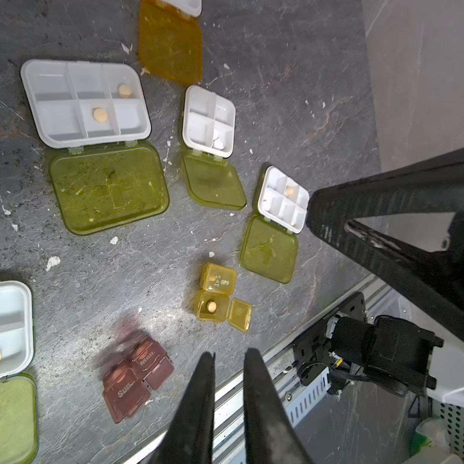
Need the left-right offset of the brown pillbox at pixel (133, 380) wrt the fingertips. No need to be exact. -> left by 0.08 metres
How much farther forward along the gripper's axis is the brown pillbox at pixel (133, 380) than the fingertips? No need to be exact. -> 0.08 metres
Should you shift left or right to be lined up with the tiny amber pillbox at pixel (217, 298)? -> left
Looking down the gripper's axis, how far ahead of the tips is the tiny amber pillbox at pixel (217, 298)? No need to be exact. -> 0.16 metres
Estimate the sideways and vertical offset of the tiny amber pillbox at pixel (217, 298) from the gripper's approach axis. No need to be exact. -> left by 0.01 metres, down by 0.12 metres
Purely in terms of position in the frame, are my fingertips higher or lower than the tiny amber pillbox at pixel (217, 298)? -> lower
